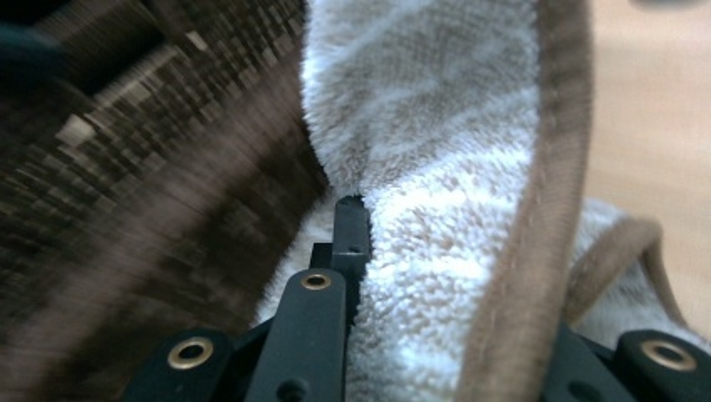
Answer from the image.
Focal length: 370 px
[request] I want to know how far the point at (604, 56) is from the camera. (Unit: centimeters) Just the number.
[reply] 23.7
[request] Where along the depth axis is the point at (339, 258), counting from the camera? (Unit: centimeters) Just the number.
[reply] 8.5
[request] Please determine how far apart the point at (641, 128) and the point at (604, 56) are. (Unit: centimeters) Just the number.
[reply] 7.0
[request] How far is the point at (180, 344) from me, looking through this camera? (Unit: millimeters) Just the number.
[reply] 61
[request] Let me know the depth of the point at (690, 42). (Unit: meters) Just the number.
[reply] 0.222
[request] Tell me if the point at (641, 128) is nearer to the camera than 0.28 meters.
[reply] Yes
